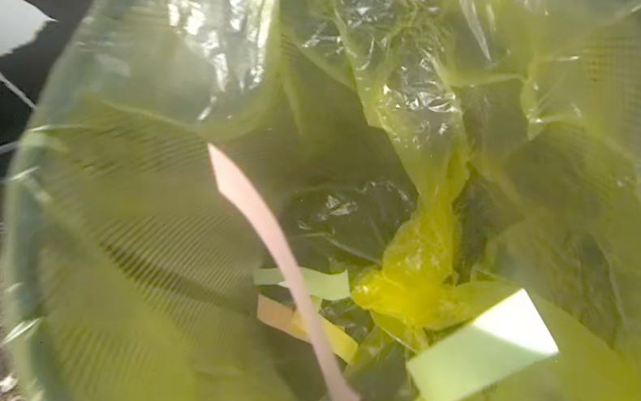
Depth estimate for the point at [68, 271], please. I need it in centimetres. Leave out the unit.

20.3

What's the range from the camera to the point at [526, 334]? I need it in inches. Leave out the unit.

7.7

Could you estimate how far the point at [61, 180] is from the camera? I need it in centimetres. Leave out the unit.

20.9

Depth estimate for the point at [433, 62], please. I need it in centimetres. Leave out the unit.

28.6

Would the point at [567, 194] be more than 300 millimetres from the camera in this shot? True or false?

False.

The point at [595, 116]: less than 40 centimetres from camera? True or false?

True.

